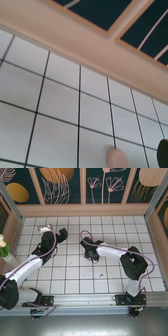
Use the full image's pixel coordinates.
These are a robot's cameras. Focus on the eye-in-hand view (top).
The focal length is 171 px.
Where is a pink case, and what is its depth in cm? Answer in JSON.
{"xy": [117, 160], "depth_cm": 35.3}
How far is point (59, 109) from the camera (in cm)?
37.6
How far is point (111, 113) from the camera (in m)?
0.457
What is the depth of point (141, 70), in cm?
56.1
